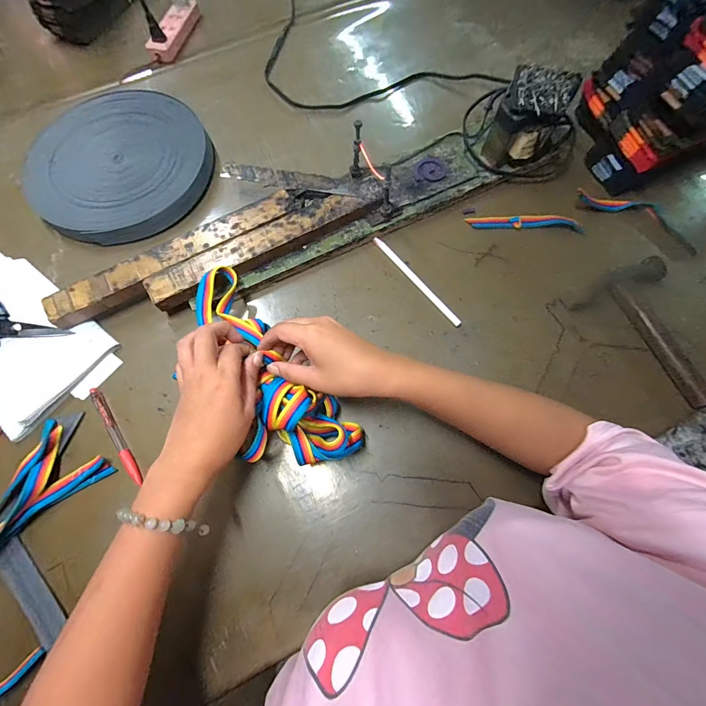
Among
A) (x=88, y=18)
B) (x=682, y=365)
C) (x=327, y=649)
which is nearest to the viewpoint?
(x=327, y=649)

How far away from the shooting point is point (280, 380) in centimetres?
35.2

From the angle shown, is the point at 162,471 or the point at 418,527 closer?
the point at 162,471

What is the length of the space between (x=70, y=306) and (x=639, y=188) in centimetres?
77.2

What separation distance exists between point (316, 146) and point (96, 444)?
520 millimetres

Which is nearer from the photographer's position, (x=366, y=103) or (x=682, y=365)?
(x=682, y=365)

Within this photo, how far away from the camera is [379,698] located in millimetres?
194

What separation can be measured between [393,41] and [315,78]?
18.7 cm

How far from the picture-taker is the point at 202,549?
0.365 metres

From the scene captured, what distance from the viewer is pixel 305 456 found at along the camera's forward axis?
0.334 m

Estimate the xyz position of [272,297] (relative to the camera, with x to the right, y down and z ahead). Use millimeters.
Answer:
(-107, -75, 462)

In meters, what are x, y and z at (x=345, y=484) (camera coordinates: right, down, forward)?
(-0.008, 0.147, 0.391)

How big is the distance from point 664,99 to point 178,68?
725 millimetres

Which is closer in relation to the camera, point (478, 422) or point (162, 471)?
point (162, 471)

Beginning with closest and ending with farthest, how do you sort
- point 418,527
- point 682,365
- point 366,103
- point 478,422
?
point 478,422 → point 418,527 → point 682,365 → point 366,103

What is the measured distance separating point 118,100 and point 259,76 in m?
0.228

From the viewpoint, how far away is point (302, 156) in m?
0.541

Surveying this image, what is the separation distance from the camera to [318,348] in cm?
31.2

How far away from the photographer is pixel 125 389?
1.380 ft

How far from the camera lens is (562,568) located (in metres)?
0.221

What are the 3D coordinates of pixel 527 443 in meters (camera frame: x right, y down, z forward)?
(0.169, 0.087, 0.339)

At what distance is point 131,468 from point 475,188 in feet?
1.891

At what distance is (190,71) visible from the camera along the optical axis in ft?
1.938
